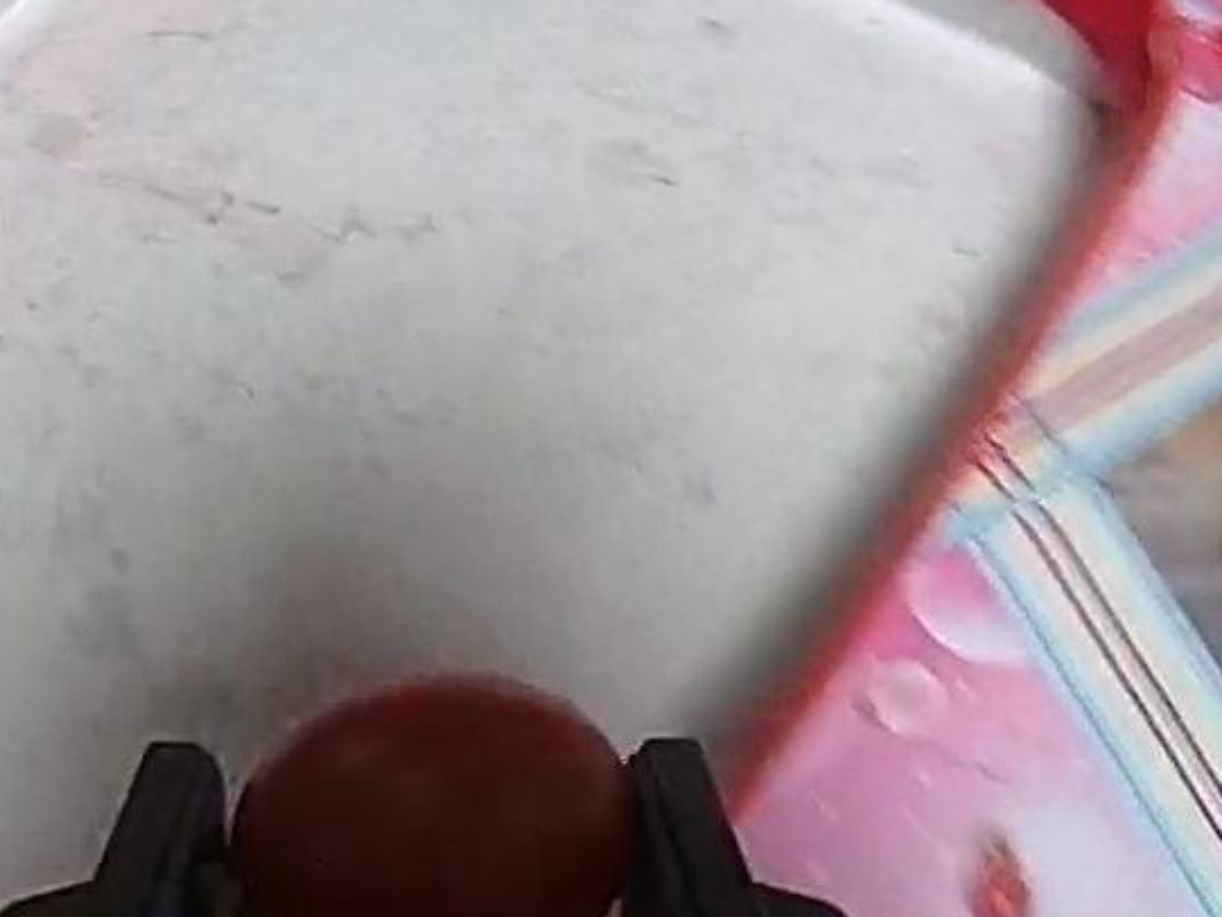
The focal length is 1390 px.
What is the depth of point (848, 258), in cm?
20.0
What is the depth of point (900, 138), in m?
0.21
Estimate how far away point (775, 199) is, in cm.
20.6
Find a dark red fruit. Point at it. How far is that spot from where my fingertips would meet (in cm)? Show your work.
Where the fingertips would meet: at (422, 820), depth: about 12.9 cm
Dark red fruit: at (432, 845), depth: about 10.7 cm
Ahead = object depth - fingertip depth = 10.7 - 12.9 = -2.2 cm
Right of the fingertips: about 0.1 cm
Down from the fingertips: about -0.4 cm
Total distance = sqrt(ahead^2 + right^2 + down^2) = sqrt((-2.2)^2 + 0.1^2 + (-0.4)^2) = 2.2 cm
